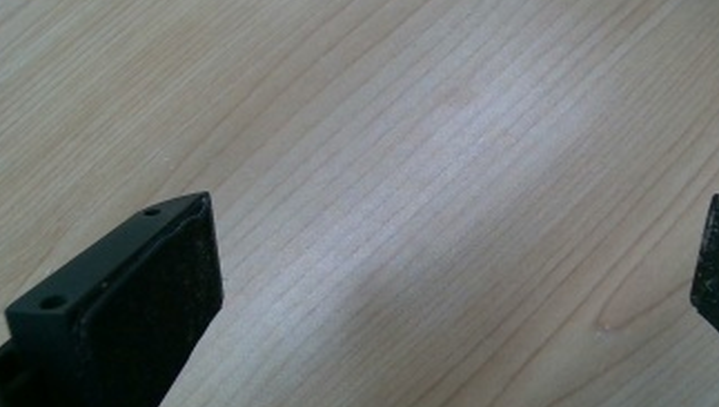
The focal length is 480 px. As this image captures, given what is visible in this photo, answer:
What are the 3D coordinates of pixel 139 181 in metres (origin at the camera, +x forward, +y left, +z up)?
(0.173, 0.075, 0.008)

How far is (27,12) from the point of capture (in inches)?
7.83

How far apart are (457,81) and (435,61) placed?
0.010 metres

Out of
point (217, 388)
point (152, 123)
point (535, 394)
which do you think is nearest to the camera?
point (535, 394)

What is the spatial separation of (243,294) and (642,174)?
12.5 cm

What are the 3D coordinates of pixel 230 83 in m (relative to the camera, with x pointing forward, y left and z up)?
(0.171, 0.044, 0.041)

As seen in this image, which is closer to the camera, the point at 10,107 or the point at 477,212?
the point at 477,212

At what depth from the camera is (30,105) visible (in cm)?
19.0

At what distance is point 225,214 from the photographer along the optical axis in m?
0.162

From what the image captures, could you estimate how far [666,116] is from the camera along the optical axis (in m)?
0.132

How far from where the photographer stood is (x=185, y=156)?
0.170m

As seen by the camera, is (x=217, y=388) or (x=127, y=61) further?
(x=127, y=61)

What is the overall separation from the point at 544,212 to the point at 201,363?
0.114m

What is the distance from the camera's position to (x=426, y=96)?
0.152 meters

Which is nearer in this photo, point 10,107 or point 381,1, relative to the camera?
point 381,1

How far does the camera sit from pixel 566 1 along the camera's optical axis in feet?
0.477

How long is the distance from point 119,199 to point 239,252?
1.94 inches

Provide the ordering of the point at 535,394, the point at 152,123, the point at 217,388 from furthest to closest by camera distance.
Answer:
the point at 152,123
the point at 217,388
the point at 535,394

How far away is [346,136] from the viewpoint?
156 millimetres

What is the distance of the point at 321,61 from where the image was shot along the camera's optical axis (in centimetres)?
16.3

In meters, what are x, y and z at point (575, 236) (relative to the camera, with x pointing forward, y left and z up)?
(0.133, -0.062, -0.010)
